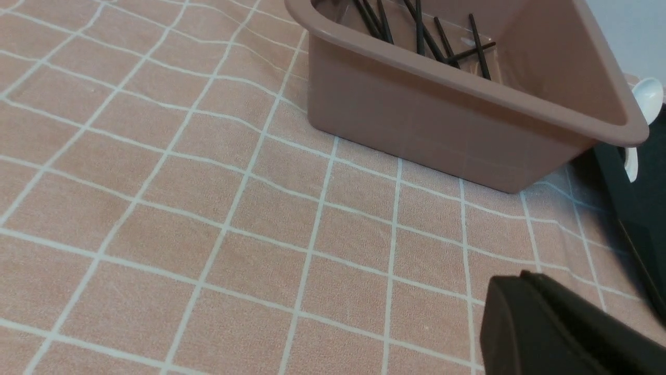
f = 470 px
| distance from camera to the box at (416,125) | 294 mm. |
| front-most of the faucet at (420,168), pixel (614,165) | Not found. |
